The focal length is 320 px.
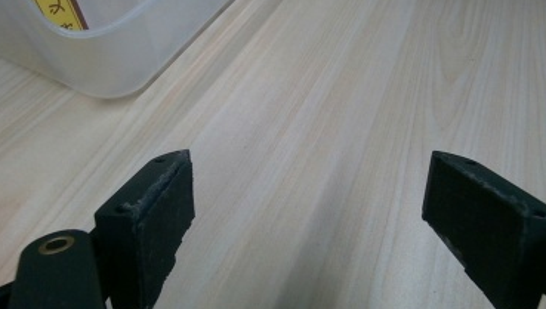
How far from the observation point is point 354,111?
0.186 meters

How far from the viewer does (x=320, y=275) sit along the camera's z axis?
0.137 meters

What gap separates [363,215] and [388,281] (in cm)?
3.1

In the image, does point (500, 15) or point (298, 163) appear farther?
point (500, 15)

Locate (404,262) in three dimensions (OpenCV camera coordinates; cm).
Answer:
(5.9, 4.8, 14.2)

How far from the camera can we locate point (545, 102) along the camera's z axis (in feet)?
0.661

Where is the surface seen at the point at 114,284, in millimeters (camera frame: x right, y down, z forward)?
(-32, 27, 67)

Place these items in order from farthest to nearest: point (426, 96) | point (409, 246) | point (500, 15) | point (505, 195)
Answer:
point (500, 15), point (426, 96), point (409, 246), point (505, 195)

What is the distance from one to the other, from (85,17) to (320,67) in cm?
13.4

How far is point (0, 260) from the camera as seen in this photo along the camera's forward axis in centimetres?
13.2

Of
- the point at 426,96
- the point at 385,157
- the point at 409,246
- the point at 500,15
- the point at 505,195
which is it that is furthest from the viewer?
the point at 500,15

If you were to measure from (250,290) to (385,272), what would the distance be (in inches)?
2.31

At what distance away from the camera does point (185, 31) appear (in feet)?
0.616

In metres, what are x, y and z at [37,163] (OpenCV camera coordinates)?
(-0.112, 0.004, 0.155)

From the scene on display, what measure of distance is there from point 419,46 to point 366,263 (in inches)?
6.34

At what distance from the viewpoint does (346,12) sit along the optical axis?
237 mm

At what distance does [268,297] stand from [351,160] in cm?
7.9

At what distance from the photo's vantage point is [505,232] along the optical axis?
66mm

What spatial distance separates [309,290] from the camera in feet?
0.438

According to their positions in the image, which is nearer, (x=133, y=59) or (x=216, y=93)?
(x=133, y=59)

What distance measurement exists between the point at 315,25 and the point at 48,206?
192mm

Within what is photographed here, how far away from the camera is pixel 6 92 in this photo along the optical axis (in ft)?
0.576
